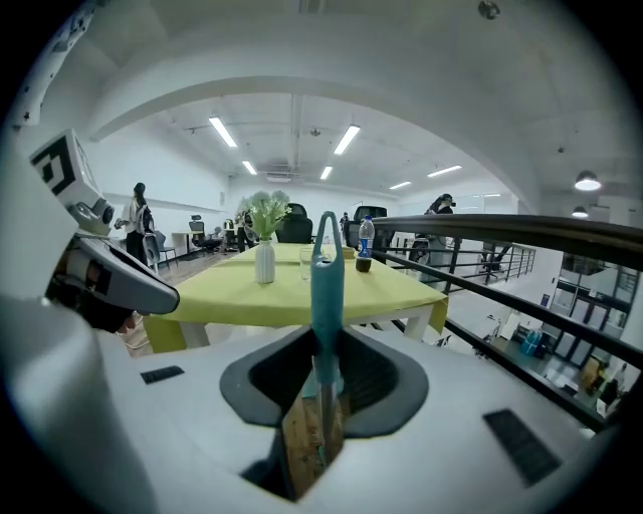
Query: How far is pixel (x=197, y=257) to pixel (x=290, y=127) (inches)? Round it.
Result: Around 170 inches.
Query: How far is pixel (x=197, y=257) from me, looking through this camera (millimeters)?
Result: Looks like 3595 millimeters.
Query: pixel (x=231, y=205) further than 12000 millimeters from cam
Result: no
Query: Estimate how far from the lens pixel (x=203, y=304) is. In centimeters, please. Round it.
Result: I'd estimate 28 centimeters.
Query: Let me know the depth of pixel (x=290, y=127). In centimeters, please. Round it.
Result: 306 centimeters from the camera.
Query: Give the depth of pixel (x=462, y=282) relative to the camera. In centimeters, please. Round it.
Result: Looks like 42 centimeters.
